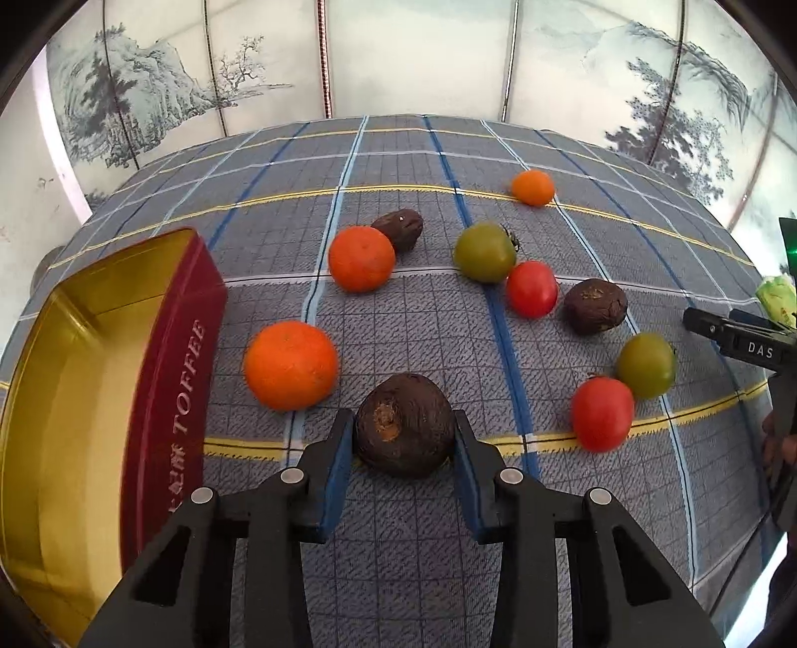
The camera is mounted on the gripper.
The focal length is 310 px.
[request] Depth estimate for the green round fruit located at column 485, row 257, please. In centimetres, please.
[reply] Roughly 15.9 cm from the viewpoint.
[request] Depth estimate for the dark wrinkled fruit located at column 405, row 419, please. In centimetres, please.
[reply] Roughly 9.9 cm from the viewpoint.
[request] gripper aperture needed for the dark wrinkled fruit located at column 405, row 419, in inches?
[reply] Something like 1.4 in.
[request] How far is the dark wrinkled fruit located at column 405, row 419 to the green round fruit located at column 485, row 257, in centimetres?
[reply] Roughly 10.3 cm.
